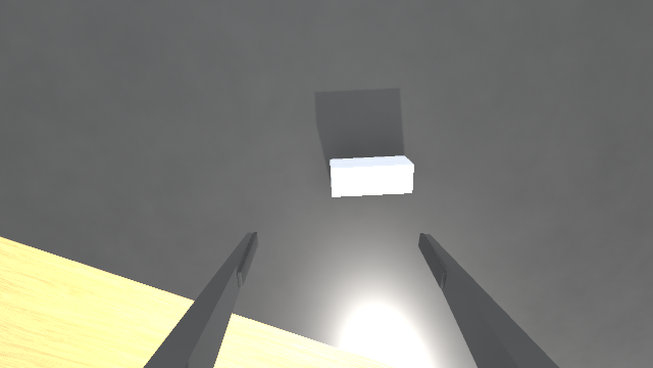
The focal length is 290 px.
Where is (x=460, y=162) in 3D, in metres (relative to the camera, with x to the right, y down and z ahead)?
(0.149, -0.024, 0.324)

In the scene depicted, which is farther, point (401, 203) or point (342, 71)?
point (401, 203)

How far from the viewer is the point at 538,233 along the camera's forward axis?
0.36m

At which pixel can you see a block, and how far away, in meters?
(371, 176), 0.291 meters

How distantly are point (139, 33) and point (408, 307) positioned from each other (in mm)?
436

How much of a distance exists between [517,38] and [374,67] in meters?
0.14

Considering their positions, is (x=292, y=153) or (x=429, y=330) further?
(x=429, y=330)

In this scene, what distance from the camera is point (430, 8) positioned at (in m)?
0.27

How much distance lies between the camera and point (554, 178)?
0.33m

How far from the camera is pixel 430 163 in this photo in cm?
32.3

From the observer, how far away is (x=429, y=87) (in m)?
0.30

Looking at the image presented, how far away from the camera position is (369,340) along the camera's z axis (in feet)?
1.35

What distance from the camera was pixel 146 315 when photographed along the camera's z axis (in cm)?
126.0

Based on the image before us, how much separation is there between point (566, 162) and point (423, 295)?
0.23m

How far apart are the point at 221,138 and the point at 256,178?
0.06 meters

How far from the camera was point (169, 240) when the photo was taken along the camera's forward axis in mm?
351

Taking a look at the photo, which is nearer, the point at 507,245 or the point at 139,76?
the point at 139,76

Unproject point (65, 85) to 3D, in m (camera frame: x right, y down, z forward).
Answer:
(-0.258, -0.097, 0.289)
